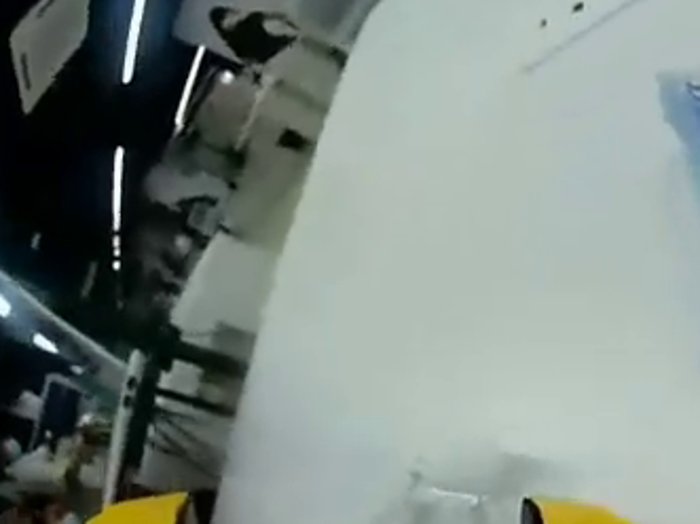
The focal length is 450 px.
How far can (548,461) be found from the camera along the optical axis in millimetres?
145

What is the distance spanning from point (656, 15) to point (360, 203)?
0.323 meters

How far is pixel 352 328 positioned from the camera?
1.139 feet

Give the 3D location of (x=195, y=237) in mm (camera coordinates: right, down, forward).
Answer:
(-1834, -312, 5120)

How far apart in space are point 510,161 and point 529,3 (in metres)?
0.160

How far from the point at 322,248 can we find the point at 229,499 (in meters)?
0.315

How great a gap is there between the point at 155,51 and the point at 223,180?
185.5 centimetres

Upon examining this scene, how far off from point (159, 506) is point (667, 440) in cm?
14.8

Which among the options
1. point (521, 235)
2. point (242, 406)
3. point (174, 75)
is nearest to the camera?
point (521, 235)

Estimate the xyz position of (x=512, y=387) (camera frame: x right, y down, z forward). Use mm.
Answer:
(71, 53, 179)

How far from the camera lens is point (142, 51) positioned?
4.462 meters

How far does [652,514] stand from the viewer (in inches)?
3.86

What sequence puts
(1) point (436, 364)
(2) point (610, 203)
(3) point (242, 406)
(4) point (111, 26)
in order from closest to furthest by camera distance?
(2) point (610, 203), (1) point (436, 364), (3) point (242, 406), (4) point (111, 26)

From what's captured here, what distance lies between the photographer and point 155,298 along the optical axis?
490.2 centimetres

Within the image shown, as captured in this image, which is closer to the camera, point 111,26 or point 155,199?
point 111,26

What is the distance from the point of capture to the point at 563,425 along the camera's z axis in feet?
0.481

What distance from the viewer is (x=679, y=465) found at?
9.8 cm

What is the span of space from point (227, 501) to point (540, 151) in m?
0.490

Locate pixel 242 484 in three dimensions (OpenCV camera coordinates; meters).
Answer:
(-0.120, 0.244, 0.439)

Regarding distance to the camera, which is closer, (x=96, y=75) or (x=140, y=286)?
(x=96, y=75)

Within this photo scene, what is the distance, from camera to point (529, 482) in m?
0.147

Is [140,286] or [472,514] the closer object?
[472,514]

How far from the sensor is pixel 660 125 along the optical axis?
15.2 cm
